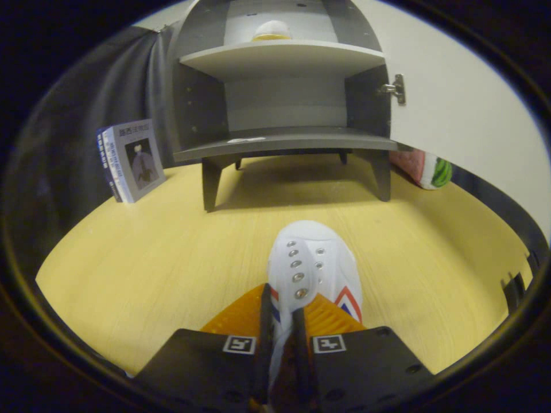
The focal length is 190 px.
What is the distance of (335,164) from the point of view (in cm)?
50.5

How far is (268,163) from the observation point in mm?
556

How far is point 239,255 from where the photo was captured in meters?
0.222

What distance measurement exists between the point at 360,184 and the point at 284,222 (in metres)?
0.211

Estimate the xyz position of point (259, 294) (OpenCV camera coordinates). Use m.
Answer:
(-0.012, 0.072, 0.120)

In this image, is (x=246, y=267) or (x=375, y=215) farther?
(x=375, y=215)

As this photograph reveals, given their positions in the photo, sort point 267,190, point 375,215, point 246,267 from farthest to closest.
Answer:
point 267,190
point 375,215
point 246,267

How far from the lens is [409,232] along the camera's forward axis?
22.1 cm

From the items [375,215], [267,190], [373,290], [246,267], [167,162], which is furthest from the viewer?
[167,162]

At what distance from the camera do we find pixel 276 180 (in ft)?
1.392

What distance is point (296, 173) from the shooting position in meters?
0.456

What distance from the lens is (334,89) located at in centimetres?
42.8

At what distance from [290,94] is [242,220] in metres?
0.430

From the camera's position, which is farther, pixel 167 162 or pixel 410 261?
pixel 167 162

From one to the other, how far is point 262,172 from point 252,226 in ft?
0.821

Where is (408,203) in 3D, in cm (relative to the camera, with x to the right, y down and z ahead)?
(24.7, -0.8, 28.8)

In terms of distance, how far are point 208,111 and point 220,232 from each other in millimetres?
285

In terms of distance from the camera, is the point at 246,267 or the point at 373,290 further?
the point at 246,267

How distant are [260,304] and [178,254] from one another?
17.5 cm

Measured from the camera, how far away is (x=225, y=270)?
0.661ft

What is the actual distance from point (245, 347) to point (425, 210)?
359mm

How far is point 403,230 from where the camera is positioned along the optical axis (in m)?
0.226

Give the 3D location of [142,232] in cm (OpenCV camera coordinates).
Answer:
(-25.2, 5.3, 28.8)
